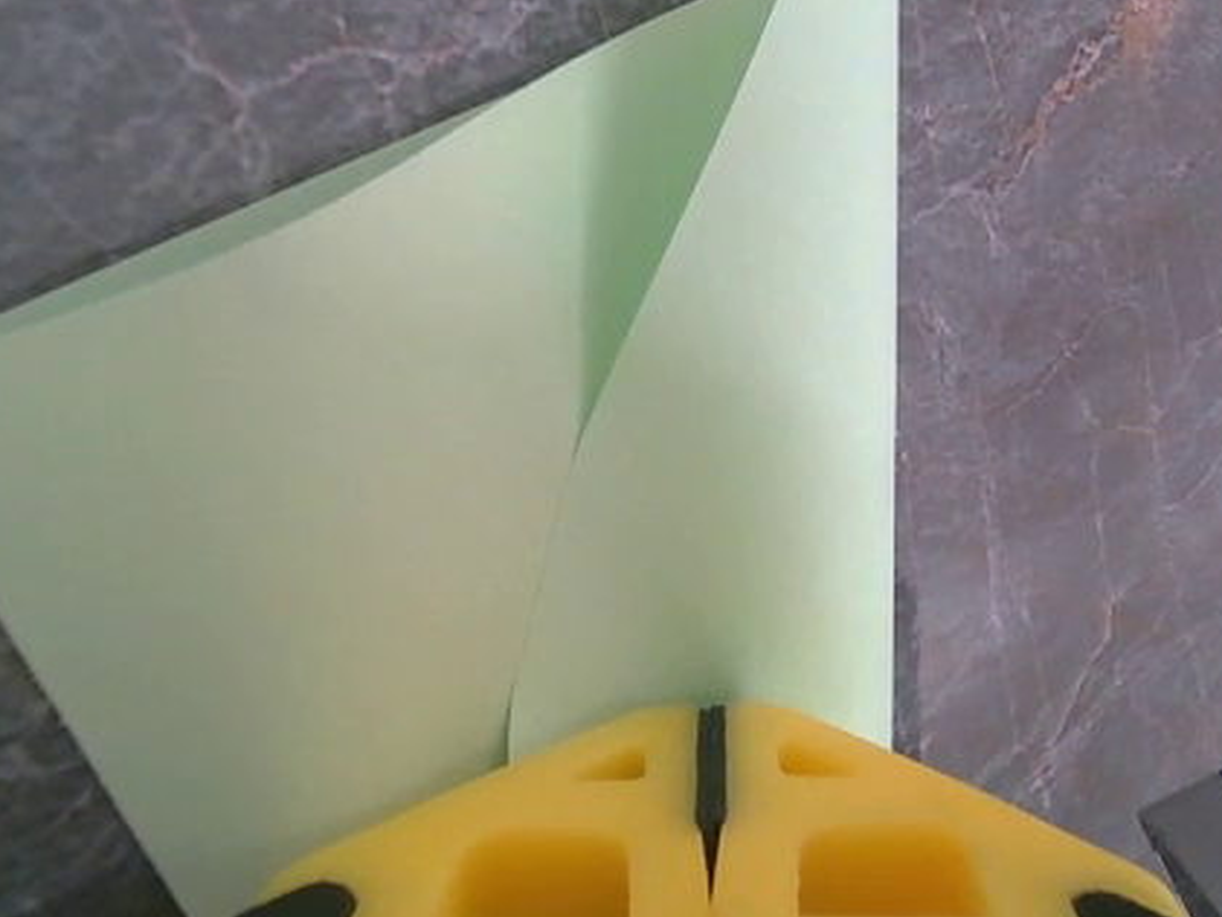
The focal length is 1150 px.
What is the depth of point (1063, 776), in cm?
13.9
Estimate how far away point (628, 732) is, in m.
0.08
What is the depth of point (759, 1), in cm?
9.0
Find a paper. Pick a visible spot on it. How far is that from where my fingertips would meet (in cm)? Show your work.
Where the fingertips would meet: at (708, 761), depth ≈ 9.4 cm
Paper: at (512, 410), depth ≈ 7.9 cm
Forward = object depth - fingertip depth = 7.9 - 9.4 = -1.5 cm
Right of the fingertips ≈ -1.4 cm
Down from the fingertips ≈ -3.0 cm
Distance = sqrt(forward^2 + right^2 + down^2) = sqrt((-1.5)^2 + (-1.4)^2 + (-3.0)^2) = 3.6 cm
